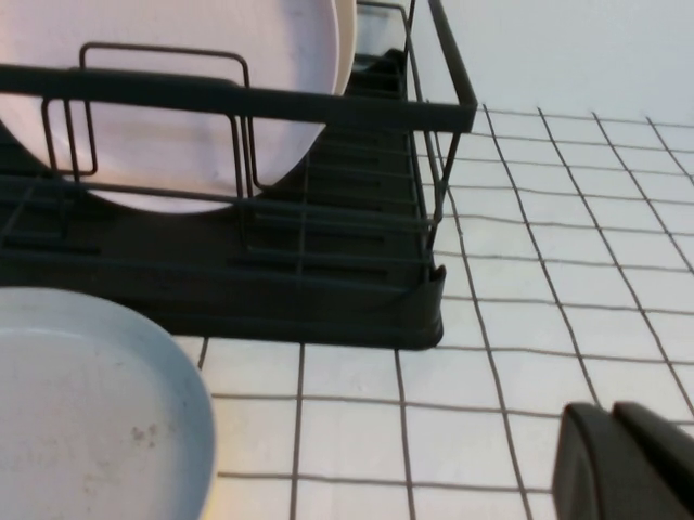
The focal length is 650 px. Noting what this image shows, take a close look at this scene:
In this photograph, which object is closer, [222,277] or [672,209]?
[222,277]

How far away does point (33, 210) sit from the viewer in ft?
1.293

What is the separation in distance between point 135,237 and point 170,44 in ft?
0.368

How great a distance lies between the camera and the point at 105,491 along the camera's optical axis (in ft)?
0.914

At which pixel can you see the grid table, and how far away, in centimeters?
(522, 283), 42.1 centimeters

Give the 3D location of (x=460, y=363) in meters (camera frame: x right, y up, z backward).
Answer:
(0.067, -0.053, -0.362)

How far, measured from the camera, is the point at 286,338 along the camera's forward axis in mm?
357

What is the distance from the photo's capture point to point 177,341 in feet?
1.143

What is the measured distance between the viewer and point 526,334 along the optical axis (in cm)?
38.6

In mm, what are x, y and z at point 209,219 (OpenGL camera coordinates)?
(-79, 30, -405)

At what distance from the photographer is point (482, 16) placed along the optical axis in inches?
22.09

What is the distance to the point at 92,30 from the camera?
0.367 metres

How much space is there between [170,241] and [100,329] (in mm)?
74

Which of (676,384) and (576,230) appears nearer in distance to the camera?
(676,384)

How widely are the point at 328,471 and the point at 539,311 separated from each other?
17.5cm

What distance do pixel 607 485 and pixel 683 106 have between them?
62.8cm

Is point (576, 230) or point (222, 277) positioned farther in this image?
point (576, 230)

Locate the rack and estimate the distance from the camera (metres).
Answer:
(324,283), 0.354 metres

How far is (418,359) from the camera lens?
361 mm
